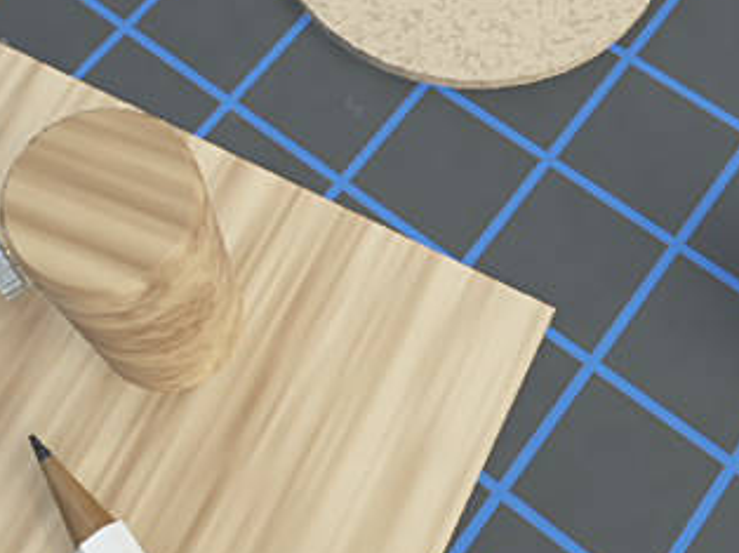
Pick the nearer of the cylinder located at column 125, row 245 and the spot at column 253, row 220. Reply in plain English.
Of the two, the cylinder located at column 125, row 245 and the spot at column 253, row 220, the one nearest the camera is the cylinder located at column 125, row 245.

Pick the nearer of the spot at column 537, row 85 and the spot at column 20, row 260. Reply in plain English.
Of the two, the spot at column 537, row 85 and the spot at column 20, row 260, the one nearest the camera is the spot at column 20, row 260.

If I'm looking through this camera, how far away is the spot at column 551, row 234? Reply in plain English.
The depth of the spot at column 551, row 234 is 226 millimeters.

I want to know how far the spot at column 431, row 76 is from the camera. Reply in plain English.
The distance between the lens and the spot at column 431, row 76 is 233 millimeters.

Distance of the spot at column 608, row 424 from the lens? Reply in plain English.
From the look of it, the spot at column 608, row 424 is 214 millimeters from the camera.

